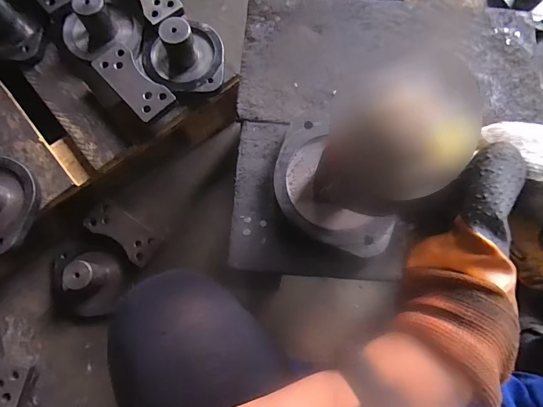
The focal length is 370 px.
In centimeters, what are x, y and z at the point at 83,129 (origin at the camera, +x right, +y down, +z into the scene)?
(-31.4, -12.4, 62.6)

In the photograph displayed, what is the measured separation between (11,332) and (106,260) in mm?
200

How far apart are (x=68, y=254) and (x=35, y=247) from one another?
5.4cm

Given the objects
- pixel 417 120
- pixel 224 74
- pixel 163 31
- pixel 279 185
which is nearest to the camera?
pixel 279 185

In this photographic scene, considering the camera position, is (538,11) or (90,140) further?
(538,11)

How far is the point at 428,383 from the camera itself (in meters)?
0.192

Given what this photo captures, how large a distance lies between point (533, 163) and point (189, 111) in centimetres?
53.5

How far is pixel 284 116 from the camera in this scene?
0.445 meters

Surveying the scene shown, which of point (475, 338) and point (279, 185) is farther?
point (279, 185)

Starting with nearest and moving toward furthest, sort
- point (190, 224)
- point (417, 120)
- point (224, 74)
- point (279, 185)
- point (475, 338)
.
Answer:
1. point (475, 338)
2. point (279, 185)
3. point (417, 120)
4. point (224, 74)
5. point (190, 224)

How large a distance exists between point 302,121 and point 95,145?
0.381 m

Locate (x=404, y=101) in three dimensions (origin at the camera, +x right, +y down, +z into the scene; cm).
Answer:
(16.1, -12.3, 45.3)

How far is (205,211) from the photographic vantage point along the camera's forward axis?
715 mm

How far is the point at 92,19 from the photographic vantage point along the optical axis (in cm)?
63.1

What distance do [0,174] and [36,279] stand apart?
22.7cm

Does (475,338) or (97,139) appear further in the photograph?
(97,139)

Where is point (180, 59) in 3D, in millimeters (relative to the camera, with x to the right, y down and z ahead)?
(-149, -237, 616)

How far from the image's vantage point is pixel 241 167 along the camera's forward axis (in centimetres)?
42.8

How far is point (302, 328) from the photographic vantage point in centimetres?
64.8

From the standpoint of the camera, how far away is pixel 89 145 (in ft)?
2.030

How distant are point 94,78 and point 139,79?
0.110 meters

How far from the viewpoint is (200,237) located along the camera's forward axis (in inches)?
27.43

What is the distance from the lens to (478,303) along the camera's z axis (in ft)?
0.631
